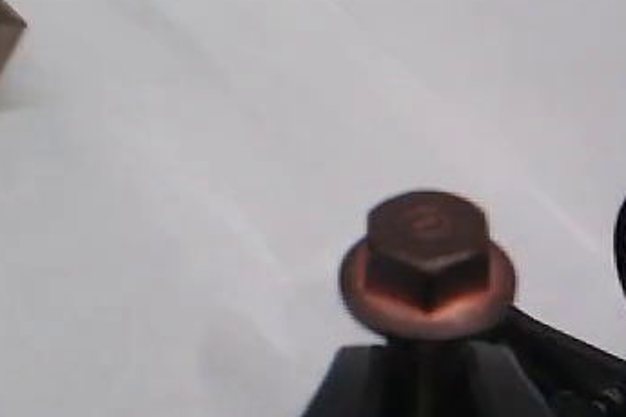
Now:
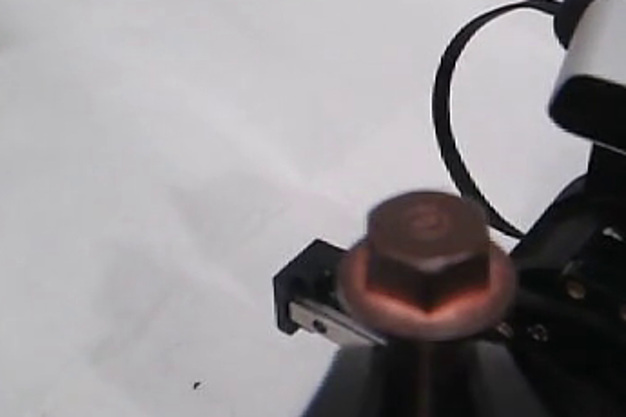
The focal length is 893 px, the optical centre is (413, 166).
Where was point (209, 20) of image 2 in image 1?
[218, 109]
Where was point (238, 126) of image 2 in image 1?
[228, 210]
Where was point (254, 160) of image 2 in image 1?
[237, 244]
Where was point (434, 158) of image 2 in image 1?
hidden
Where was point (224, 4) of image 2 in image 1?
[234, 96]
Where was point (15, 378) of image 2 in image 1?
out of view
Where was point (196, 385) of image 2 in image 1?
out of view
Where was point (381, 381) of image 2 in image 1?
on the gripper
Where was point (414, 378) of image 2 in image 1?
on the gripper
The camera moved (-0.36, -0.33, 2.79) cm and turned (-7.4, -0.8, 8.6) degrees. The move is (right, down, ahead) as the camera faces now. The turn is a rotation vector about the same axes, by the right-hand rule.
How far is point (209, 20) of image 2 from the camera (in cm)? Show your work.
Same point in image 1: (218, 109)
Lens distortion: small
Without the rotation = (218, 109) rotated by (7.4, 0.8, -8.6) degrees = (213, 22)
Parallax in x = 213 - 209 = 4 px, too small to triangulate
Depth by eye ≈ 51.7 cm
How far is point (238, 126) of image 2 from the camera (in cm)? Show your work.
Same point in image 1: (228, 210)
Lens distortion: small
Without the rotation = (228, 210) rotated by (7.4, 0.8, -8.6) degrees = (241, 121)
Parallax in y = 121 - 126 = -5 px, too small to triangulate
Depth by eye ≈ 45.1 cm
